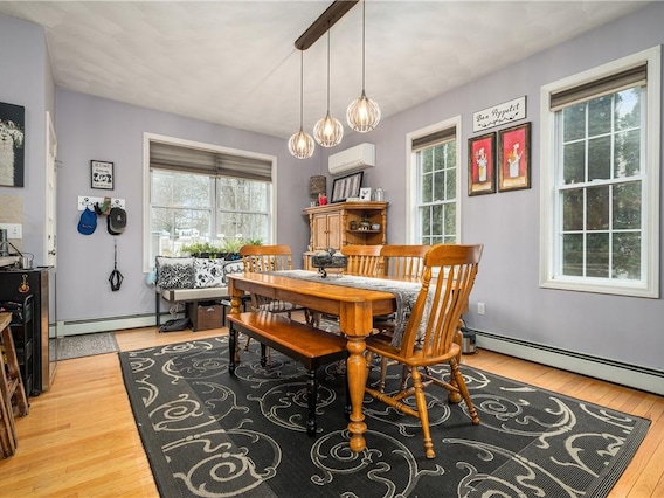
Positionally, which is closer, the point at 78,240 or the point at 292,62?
the point at 292,62

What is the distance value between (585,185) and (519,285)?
1.04 meters

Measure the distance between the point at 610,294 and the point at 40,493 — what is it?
3716mm

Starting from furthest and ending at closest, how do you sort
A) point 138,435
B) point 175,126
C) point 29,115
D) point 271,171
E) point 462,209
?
1. point 271,171
2. point 175,126
3. point 462,209
4. point 29,115
5. point 138,435

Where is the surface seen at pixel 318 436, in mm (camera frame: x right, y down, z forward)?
(-71, 1019, 1878)

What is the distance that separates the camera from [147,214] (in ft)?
14.9

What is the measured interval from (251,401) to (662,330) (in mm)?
2954

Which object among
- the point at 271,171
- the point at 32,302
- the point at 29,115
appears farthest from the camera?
the point at 271,171

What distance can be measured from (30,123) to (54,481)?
2761 millimetres

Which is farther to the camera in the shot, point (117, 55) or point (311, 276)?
point (117, 55)

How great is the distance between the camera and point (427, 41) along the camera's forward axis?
3.00 m

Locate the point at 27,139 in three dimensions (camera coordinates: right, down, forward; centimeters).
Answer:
(-250, -90, 288)

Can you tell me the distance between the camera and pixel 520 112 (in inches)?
130

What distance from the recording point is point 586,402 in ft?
7.56

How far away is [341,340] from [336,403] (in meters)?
0.47

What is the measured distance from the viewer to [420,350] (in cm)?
188

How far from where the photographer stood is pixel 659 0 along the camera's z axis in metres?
2.45

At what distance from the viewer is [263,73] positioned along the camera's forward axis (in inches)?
143

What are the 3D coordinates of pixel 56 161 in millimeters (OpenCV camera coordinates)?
(-3054, -968, 3893)

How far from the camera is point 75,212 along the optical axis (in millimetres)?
4097

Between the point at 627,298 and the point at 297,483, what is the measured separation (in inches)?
108

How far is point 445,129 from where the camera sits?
4.01 meters

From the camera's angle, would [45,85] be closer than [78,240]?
Yes
